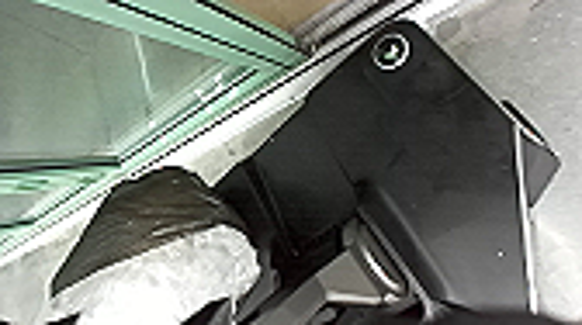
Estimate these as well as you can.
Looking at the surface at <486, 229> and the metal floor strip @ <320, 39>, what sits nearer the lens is the surface at <486, 229>.
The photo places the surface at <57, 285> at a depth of 42 cm.
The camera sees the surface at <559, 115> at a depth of 59 cm.
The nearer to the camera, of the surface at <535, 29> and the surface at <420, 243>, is the surface at <420, 243>.
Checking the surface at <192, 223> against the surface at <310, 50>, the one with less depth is the surface at <192, 223>.
